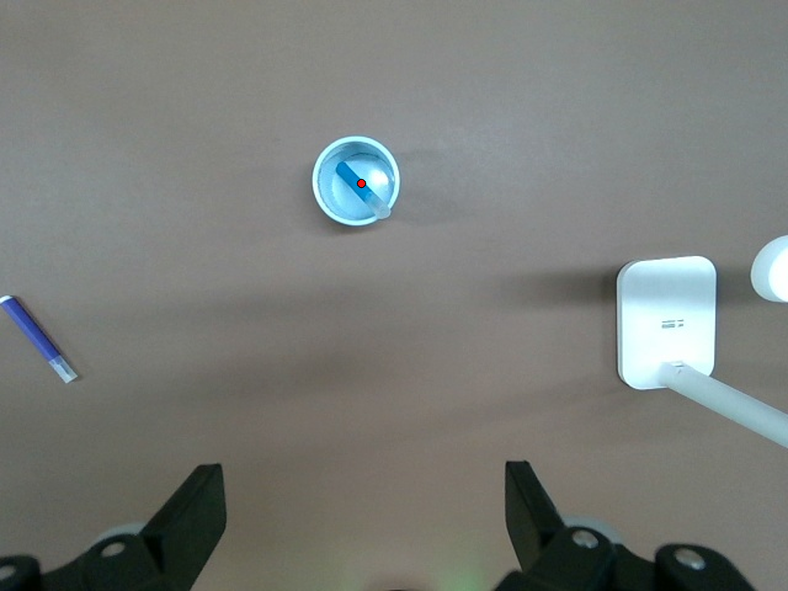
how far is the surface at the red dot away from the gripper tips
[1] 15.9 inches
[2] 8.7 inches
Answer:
1
